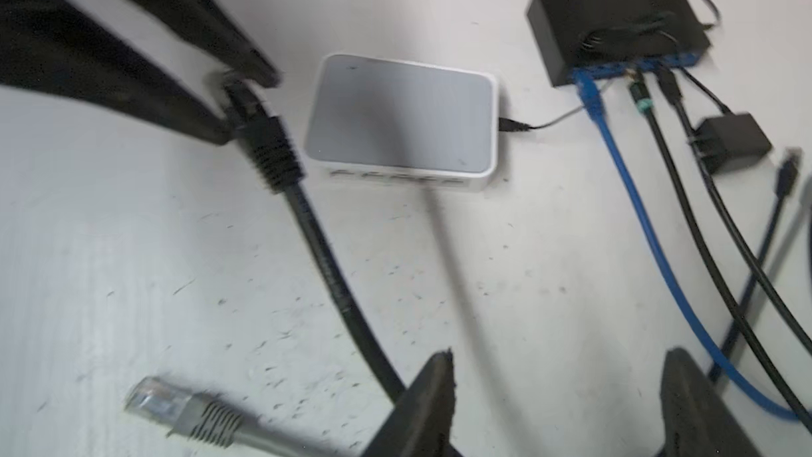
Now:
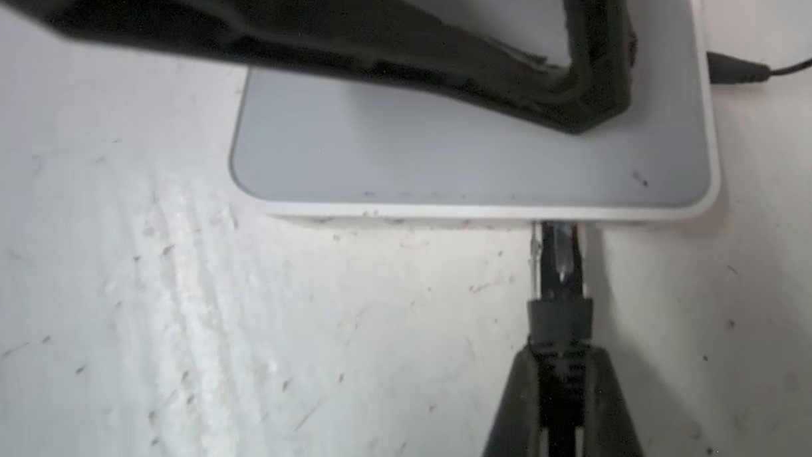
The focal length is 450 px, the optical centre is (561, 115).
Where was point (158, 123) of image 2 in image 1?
hidden
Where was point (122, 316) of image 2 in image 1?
[248, 208]
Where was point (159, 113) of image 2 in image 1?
hidden
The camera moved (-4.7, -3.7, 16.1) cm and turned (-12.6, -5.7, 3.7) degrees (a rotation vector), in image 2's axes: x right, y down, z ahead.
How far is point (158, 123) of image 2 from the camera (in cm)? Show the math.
Match in image 1: hidden, so can't triangulate
Estimated depth ≈ 10.3 cm
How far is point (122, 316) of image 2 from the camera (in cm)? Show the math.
Match in image 1: (248, 208)
Lens distortion: small, but non-square pixels can throw off triangulation
Estimated depth ≈ 9.1 cm
